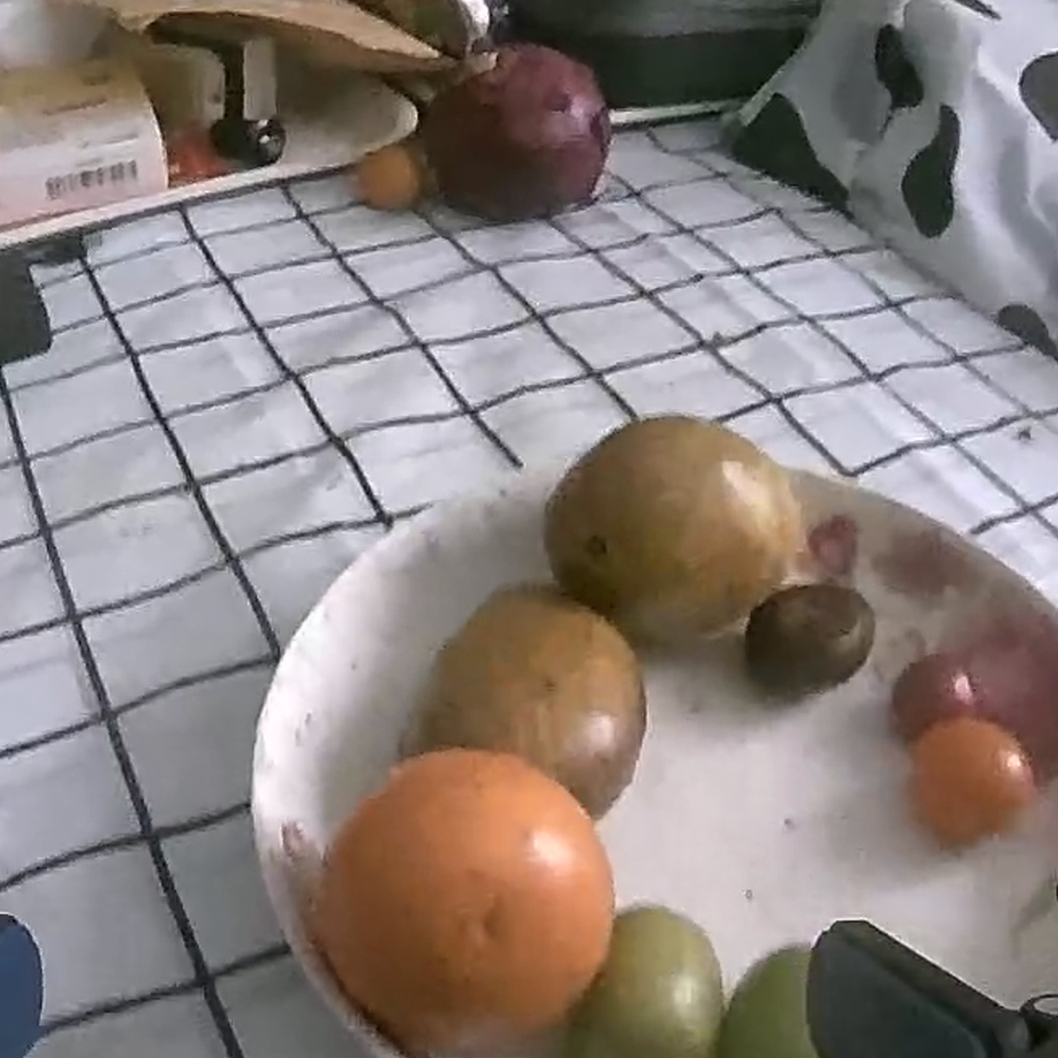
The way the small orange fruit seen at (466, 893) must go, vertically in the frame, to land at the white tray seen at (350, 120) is up.
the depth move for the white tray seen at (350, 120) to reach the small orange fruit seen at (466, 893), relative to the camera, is closer
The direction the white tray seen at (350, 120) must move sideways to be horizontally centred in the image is right.
